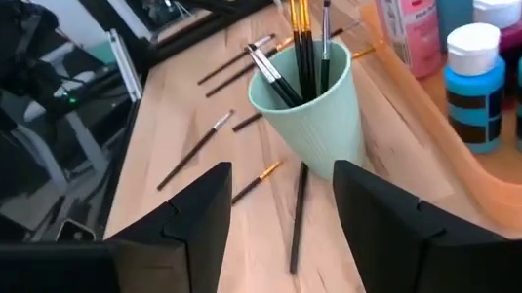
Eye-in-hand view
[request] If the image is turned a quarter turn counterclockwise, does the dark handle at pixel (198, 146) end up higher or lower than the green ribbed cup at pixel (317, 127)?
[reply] Lower
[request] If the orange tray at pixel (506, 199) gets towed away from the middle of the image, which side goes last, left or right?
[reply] Left
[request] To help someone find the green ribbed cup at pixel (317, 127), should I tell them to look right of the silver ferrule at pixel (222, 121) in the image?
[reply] Yes
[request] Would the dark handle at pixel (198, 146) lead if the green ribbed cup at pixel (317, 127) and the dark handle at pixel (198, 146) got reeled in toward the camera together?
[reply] No
